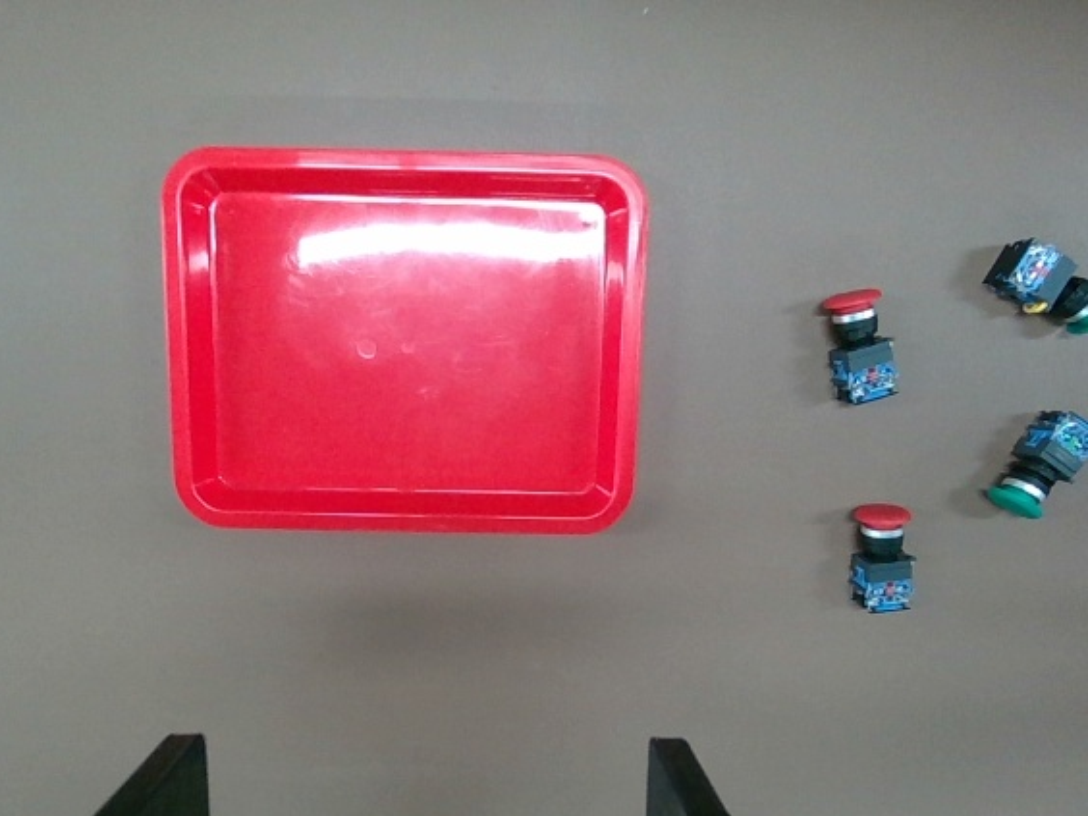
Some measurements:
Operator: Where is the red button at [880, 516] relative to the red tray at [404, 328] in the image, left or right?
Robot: right
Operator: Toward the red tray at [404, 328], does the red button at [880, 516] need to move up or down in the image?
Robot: up
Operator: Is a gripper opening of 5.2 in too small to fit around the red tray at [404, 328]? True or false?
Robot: true
